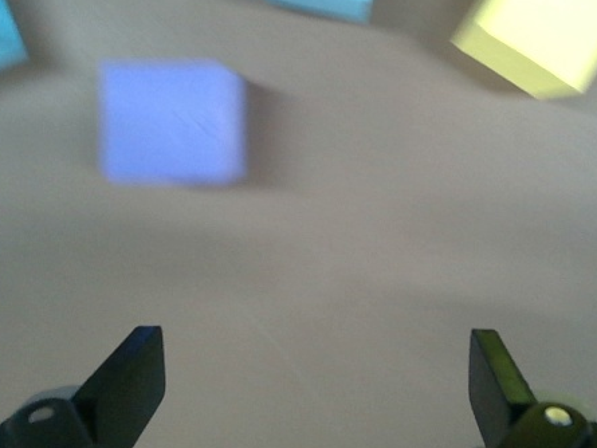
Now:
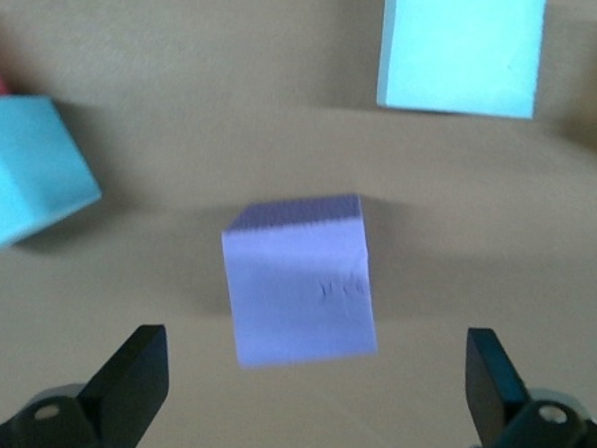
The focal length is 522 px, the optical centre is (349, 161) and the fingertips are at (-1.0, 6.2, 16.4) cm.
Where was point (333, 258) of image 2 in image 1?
[195, 99]
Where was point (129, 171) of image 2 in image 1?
[53, 37]
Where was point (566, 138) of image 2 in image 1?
[428, 53]
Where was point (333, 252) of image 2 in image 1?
[196, 95]
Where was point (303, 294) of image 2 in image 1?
[168, 126]
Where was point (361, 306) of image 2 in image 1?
[215, 141]
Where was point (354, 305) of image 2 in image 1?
[210, 140]
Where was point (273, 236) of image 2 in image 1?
[147, 75]
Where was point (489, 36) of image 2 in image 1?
out of view
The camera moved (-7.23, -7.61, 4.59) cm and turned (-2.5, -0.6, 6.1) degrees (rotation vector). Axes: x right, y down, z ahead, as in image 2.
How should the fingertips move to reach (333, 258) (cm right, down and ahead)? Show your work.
In image 1: (195, 99)
Lens distortion: small
With the camera's turn undone = (195, 99) rotated by (2.5, 0.6, -6.1) degrees = (193, 93)
Parallax in y = 93 - 258 = -165 px
Pixels from centre = 93 - 161 = -68 px
Depth = (focal length * move down - pixels from centre * move ahead) / parallax = (522 * (-7.61) - (-68) * 4.59) / (-165) = (-3972.42 - (-312.12)) / (-165) = -3660.3 / (-165) = 22.2 cm
Right of the camera = (x - centre x) * depth / focal length = (333 - 349) * 22.2 / 522 = -0.7 cm
Down from the camera = (y - centre y) * depth / focal length = (258 - 161) * 22.2 / 522 = 4.1 cm
Offset = (right, down, depth) - fingertips = (-0.7, 4.1, 22.2) - (-1.0, 6.2, 16.4) = (0.3, -2.1, 5.8) cm
Would closing now pinch that exact spot? no
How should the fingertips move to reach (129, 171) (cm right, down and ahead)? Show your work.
In image 1: (53, 37)
Lens distortion: small
With the camera's turn undone = (53, 37) rotated by (2.5, 0.6, -6.1) degrees = (45, 46)
Parallax in y = 46 - 171 = -125 px
Pixels from centre = 46 - 161 = -115 px
Depth = (focal length * move down - pixels from centre * move ahead) / parallax = (522 * (-7.61) - (-115) * 4.59) / (-125) = (-3972.42 - (-527.85)) / (-125) = -3444.57 / (-125) = 27.6 cm
Right of the camera = (x - centre x) * depth / focal length = (129 - 349) * 27.6 / 522 = -11.6 cm
Down from the camera = (y - centre y) * depth / focal length = (171 - 161) * 27.6 / 522 = 0.5 cm
Offset = (right, down, depth) - fingertips = (-11.6, 0.5, 27.6) - (-1.0, 6.2, 16.4) = (-10.6, -5.7, 11.2) cm
Would closing now pinch that exact spot? no
